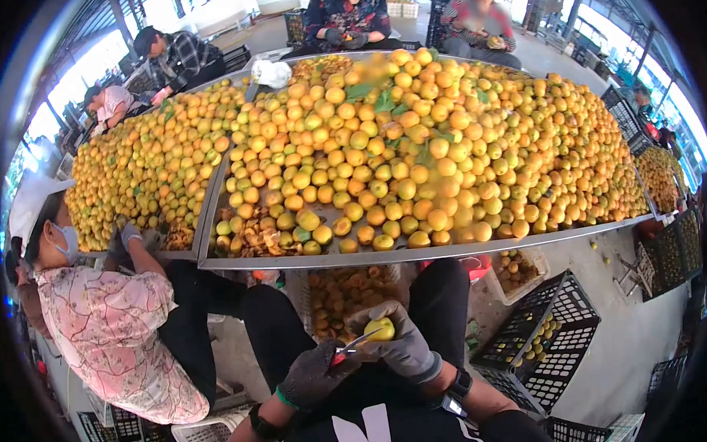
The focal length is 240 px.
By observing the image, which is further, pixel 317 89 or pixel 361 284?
pixel 361 284

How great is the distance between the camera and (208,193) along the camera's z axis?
59.5cm

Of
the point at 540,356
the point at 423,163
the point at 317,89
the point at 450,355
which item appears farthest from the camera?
the point at 540,356

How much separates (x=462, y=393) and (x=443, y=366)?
61mm

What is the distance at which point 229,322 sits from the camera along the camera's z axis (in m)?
0.860

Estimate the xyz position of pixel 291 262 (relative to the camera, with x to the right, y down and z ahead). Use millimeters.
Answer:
(-138, 93, 507)

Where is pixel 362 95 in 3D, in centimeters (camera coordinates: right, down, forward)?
(2.3, -33.1, 55.7)

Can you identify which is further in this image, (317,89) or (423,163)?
(317,89)

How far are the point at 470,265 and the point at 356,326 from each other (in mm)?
593

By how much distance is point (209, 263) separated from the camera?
508mm

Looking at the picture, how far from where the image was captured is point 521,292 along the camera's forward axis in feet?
2.491

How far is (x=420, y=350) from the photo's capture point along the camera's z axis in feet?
0.963

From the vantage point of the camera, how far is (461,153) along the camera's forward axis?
1.607 feet

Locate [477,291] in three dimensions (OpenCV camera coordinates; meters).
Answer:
(0.537, 0.305, 0.889)

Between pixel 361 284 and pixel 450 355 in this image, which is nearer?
pixel 450 355

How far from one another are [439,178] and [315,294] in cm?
59.4

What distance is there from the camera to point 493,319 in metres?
0.805

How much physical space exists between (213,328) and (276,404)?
0.775 meters

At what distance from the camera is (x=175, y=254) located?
19.52 inches

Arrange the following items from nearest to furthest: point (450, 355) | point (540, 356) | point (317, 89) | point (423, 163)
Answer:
point (450, 355)
point (423, 163)
point (317, 89)
point (540, 356)

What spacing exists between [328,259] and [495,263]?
2.686ft

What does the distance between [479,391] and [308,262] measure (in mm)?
430

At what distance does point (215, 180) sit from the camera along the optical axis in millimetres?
618
